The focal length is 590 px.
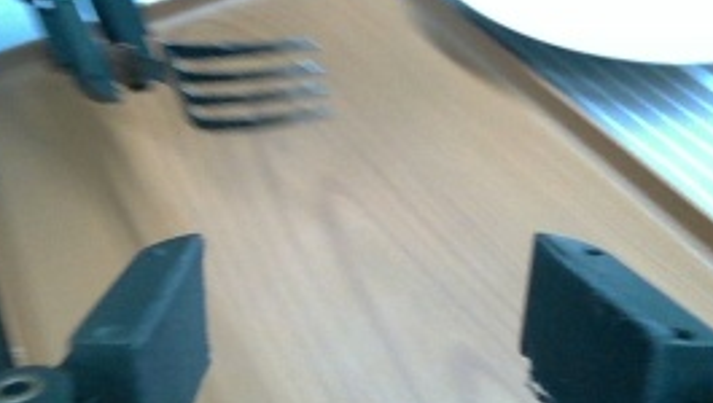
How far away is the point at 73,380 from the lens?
0.07 metres

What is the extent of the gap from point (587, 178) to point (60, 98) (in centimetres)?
26.6

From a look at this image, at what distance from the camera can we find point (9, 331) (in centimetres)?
20.8

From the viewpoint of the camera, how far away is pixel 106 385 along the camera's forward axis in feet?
0.22

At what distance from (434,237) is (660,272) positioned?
0.09m

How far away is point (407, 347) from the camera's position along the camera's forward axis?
217 millimetres

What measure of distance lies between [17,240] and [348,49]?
196 mm

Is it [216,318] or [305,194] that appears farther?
[305,194]

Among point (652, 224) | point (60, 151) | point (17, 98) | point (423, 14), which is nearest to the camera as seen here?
point (652, 224)

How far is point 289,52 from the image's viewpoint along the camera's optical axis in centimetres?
33.0

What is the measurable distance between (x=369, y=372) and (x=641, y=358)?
0.15m

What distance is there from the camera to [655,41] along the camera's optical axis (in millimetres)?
321

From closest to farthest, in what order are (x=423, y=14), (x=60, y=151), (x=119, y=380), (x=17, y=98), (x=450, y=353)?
(x=119, y=380)
(x=450, y=353)
(x=60, y=151)
(x=17, y=98)
(x=423, y=14)

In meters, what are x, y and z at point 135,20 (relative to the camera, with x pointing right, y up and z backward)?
(-0.082, 0.067, -0.216)

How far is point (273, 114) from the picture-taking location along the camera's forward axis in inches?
11.73

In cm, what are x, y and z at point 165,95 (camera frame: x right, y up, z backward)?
(-10.1, 5.6, -30.5)

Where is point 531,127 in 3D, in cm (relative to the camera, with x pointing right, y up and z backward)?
(8.4, 3.5, -29.4)

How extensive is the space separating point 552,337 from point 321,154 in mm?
197

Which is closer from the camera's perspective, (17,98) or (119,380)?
(119,380)

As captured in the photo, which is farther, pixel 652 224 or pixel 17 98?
pixel 17 98

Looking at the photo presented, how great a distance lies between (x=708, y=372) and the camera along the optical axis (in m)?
0.07

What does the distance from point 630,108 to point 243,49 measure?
20.6 cm

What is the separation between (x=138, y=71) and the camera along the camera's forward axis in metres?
0.22
